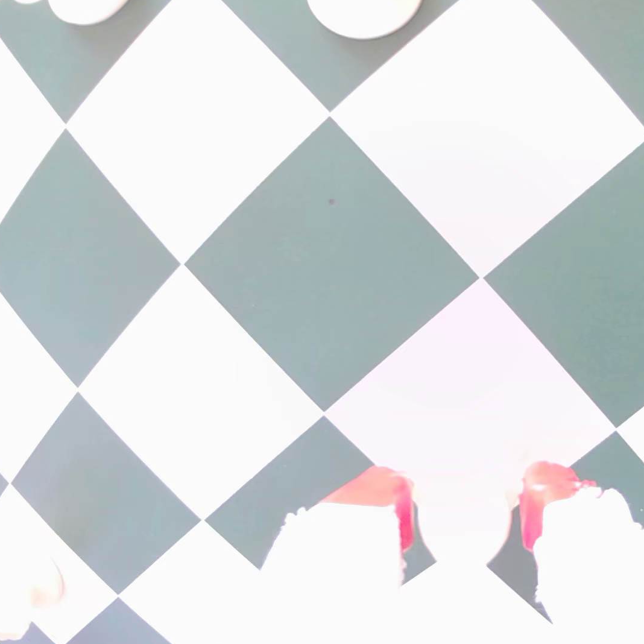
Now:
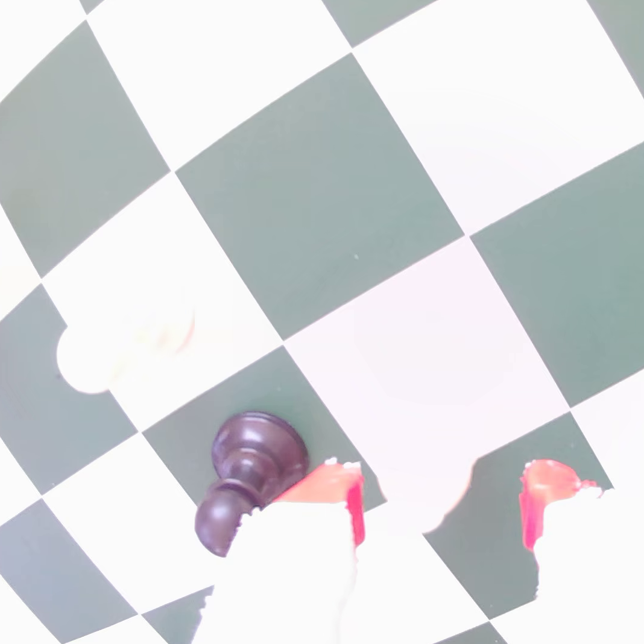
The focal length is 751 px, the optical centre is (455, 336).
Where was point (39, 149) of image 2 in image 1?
[80, 500]
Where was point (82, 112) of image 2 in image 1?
[108, 473]
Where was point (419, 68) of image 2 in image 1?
[389, 422]
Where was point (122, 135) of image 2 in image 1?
[150, 492]
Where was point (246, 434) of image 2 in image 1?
out of view
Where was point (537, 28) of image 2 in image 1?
[488, 367]
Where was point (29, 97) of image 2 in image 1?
[54, 458]
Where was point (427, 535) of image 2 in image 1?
out of view
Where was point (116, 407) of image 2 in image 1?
out of view
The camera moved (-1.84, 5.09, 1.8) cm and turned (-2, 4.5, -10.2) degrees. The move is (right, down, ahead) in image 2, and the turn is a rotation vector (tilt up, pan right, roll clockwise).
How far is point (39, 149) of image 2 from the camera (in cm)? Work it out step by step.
Match in image 1: (80, 500)
Lens distortion: too large to triangulate
Depth by eye ≈ 11.6 cm
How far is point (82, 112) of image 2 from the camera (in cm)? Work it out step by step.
Match in image 1: (108, 473)
Lens distortion: too large to triangulate
Depth by eye ≈ 11.4 cm
